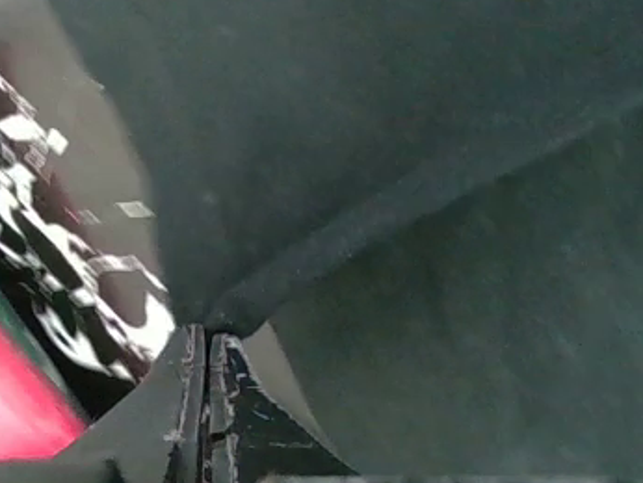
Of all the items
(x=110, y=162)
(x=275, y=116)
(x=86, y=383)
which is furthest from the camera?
(x=86, y=383)

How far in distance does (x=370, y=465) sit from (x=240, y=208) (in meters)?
0.077

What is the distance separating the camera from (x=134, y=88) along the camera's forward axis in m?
0.195

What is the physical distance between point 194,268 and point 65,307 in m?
0.054

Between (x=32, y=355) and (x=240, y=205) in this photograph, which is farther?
(x=32, y=355)

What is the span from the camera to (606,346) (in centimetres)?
16.9

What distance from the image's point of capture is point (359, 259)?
18.8 cm

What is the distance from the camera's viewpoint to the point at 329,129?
0.180 metres

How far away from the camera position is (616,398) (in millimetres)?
170

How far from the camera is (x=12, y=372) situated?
0.212 m

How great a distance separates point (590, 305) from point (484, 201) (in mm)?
32

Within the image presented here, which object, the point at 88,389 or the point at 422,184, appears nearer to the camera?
the point at 422,184

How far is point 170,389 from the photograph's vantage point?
10.8 cm

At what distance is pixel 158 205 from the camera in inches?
7.87

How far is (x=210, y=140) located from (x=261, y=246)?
0.031 metres

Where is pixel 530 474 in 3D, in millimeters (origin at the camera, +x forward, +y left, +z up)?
(182, -50, -57)

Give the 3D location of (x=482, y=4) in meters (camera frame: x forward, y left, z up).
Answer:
(0.162, -0.034, 0.051)

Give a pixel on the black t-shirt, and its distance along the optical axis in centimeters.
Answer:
[404, 32], 16.9 centimeters
